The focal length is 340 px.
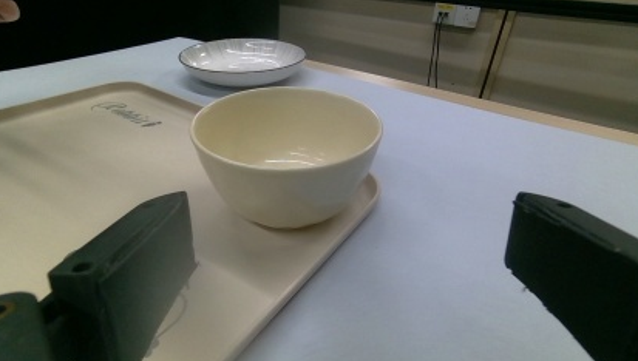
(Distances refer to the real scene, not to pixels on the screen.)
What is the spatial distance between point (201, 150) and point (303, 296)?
0.335 ft

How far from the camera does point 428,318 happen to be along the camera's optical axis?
17.9cm

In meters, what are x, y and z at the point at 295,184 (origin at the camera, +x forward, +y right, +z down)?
(0.185, -0.013, 0.002)

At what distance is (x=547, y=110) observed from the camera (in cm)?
125.4

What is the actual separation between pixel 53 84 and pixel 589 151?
639mm

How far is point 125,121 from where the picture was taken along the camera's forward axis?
0.35m

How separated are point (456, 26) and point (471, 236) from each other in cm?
133.0

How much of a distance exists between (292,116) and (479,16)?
4.249 ft

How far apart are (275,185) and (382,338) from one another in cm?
9.7

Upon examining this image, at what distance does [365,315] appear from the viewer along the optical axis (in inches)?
7.07

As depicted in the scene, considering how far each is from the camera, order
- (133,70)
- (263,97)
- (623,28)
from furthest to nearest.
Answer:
(623,28) → (133,70) → (263,97)

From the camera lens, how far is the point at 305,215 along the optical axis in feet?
0.68

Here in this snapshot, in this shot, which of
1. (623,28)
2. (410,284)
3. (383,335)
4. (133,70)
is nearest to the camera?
(383,335)

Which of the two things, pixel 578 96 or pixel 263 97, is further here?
pixel 578 96

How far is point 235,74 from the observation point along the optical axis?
1.356ft

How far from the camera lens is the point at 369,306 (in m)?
0.18

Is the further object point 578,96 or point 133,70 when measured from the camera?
point 578,96

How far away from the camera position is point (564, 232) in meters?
0.07

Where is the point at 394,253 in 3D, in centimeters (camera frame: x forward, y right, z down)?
(21.6, 4.9, 4.7)

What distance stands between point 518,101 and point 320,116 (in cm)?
132.2

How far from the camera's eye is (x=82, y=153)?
0.30 meters

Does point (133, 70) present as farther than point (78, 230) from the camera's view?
Yes

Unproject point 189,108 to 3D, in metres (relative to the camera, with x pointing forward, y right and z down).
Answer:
(0.369, -0.143, -0.079)
